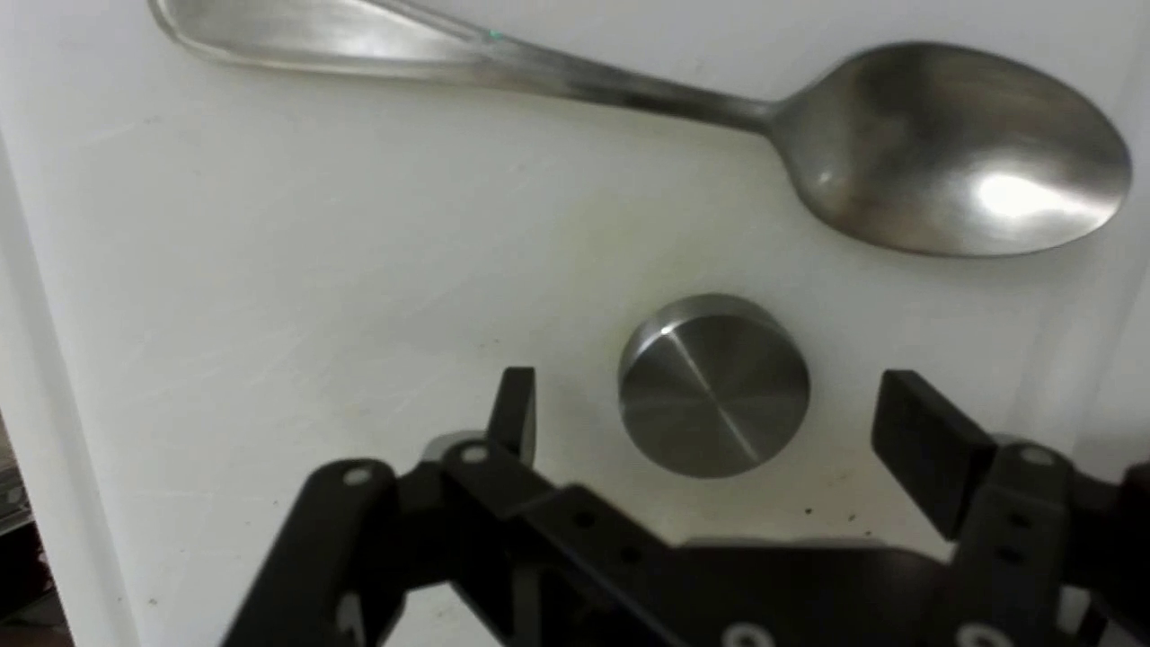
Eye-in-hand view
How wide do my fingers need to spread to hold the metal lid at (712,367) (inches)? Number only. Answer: 1.7
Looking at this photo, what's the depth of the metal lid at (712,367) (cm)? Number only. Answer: 15.2
